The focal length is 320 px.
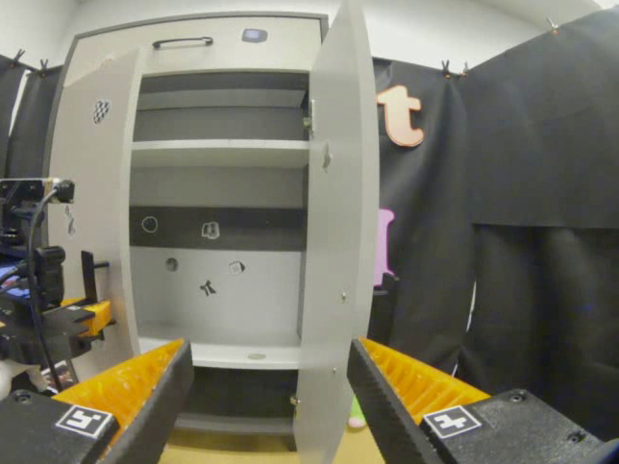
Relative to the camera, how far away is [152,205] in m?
0.665

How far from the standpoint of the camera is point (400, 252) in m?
1.090

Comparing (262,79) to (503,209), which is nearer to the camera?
(262,79)

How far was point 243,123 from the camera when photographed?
0.708 m

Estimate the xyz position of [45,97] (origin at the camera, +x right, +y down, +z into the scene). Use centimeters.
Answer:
(-101.5, -61.3, 76.2)

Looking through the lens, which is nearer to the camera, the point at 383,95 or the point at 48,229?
the point at 48,229

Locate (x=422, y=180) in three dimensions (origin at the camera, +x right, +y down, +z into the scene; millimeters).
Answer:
(425, -214, 1081)

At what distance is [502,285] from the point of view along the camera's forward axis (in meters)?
1.014

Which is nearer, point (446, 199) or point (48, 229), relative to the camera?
point (48, 229)

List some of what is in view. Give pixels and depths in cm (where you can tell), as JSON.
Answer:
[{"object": "double-door shoe cabinet", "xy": [218, 200], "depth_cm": 69.0}, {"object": "shelf", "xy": [221, 153]}]

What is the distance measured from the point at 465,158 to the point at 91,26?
1.863m

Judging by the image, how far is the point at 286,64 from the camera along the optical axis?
1.518 ft

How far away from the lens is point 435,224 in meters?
1.114

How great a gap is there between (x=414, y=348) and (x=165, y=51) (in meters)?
1.362

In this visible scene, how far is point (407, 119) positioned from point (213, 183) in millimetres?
794

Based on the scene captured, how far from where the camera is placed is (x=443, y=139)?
3.662 ft

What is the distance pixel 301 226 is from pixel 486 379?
1.084 metres

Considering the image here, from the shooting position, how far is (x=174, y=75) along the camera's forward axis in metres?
0.440
